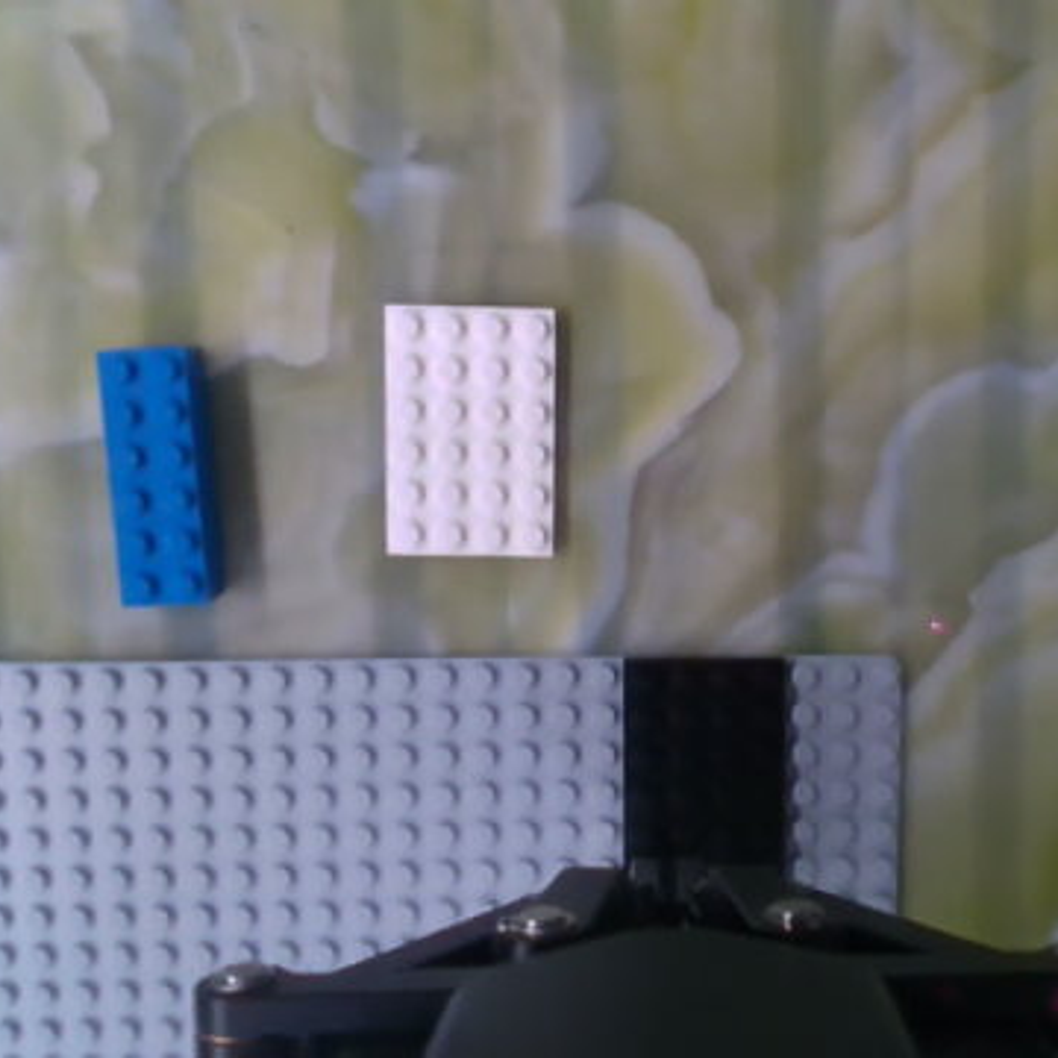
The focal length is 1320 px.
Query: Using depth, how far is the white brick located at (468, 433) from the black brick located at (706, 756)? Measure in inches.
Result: 3 inches
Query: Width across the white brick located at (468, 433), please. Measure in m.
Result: 0.03 metres
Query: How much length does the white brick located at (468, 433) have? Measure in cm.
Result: 5 centimetres
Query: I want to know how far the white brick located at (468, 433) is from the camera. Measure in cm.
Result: 25 centimetres
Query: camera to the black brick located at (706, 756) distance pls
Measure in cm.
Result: 26 centimetres
